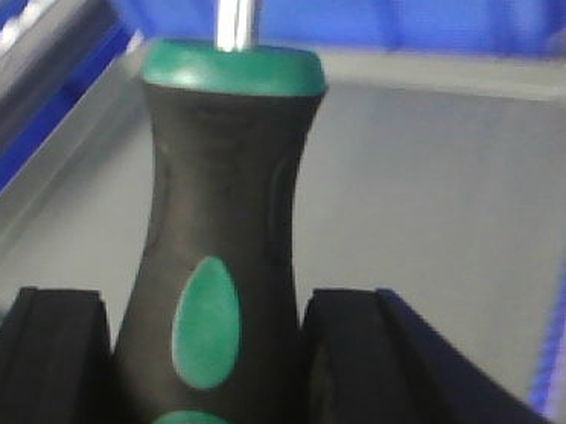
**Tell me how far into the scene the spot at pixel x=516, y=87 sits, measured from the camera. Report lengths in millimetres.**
435 mm

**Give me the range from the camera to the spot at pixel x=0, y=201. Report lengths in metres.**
0.480 m

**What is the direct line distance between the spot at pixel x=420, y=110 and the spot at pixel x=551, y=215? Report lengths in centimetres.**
10.3 cm

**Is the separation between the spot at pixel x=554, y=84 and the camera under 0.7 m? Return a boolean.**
True

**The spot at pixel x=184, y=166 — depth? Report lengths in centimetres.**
11.1 cm

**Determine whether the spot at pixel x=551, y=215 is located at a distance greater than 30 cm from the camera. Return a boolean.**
True

